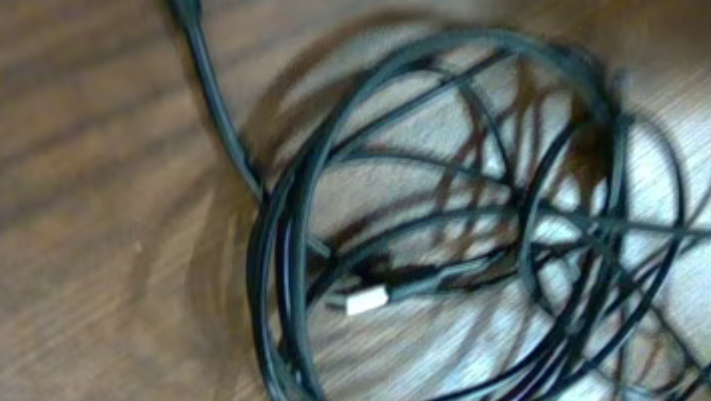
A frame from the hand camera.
(1) Is the distance from the camera to pixel column 549, row 365 smaller than the distance from the camera to pixel column 247, row 399?
[1] Yes
[2] No
Solution: [2]
(2) Is the distance from the camera to pixel column 251, row 127 smaller than the distance from the camera to pixel column 585, row 389?
[1] Yes
[2] No
Solution: [1]
(3) Is the distance from the camera to pixel column 171, row 291 smaller than the distance from the camera to pixel column 15, row 105?
[1] Yes
[2] No
Solution: [2]
(4) Say whether pixel column 91, row 181 is located less than 10 centimeters from the camera that shot this.
[1] No
[2] Yes
Solution: [1]
(5) How far is pixel column 15, row 105 located from pixel column 549, row 365?
[1] 33.0 centimeters
[2] 105.9 centimeters
[3] 18.4 centimeters
[4] 59.1 centimeters
Solution: [3]
(6) Tell me the distance between pixel column 91, row 181 and pixel column 247, row 399.
[1] 7.2 centimeters
[2] 12.6 centimeters
Solution: [1]
